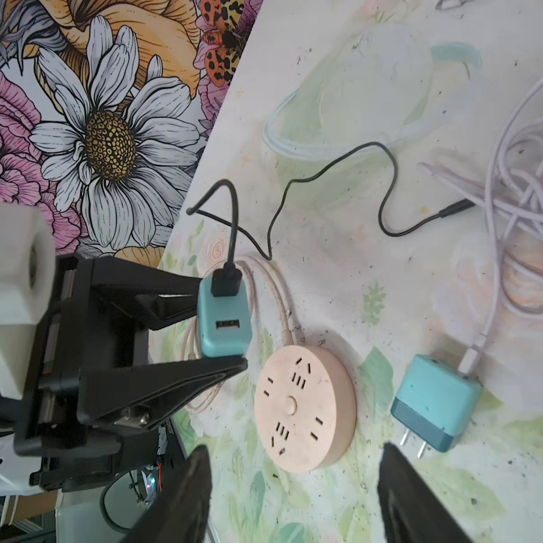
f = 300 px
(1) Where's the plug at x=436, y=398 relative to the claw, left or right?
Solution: Right.
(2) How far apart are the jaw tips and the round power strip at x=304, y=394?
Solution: 17.4 centimetres.
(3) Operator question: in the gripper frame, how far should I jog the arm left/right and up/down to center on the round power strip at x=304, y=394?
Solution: Right 0.7 centimetres, down 11.0 centimetres.
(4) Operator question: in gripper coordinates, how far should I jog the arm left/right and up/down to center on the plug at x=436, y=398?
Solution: Right 9.0 centimetres, down 6.1 centimetres.
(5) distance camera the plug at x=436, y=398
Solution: 19.5 centimetres.
